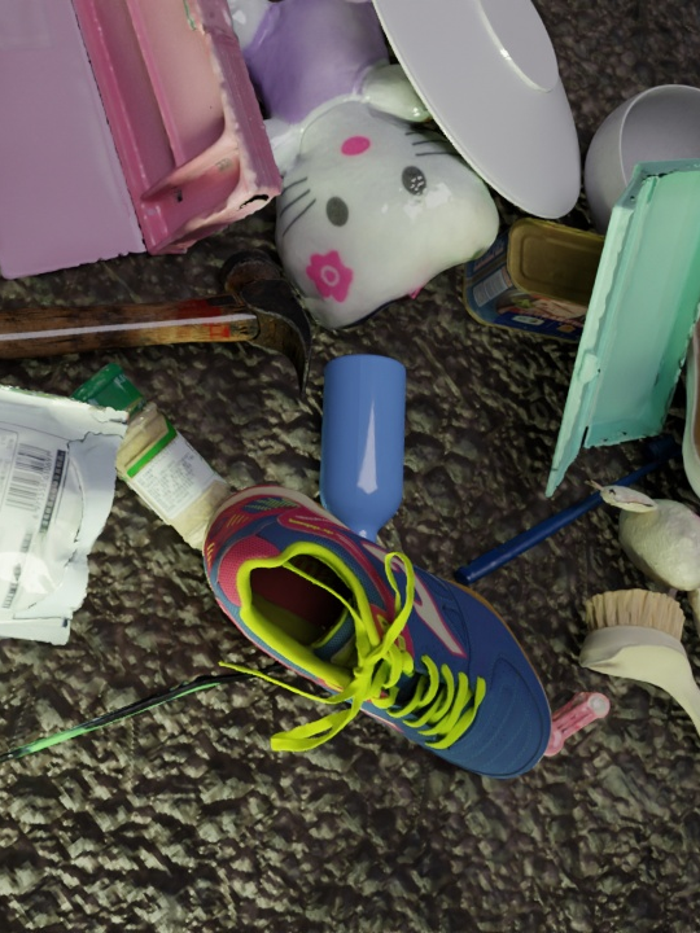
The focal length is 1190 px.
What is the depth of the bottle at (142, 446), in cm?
64.2
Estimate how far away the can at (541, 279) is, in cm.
75.2
